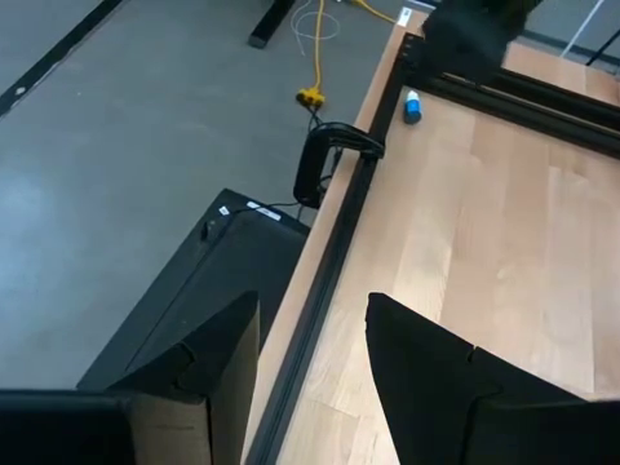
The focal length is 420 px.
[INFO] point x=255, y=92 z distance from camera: 1.715 m.
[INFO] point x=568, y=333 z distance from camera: 0.406 m.
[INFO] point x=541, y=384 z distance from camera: 0.065 m.
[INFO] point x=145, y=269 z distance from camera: 1.239 m.
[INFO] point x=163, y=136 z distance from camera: 1.513 m.
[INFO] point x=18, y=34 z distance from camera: 1.647 m.
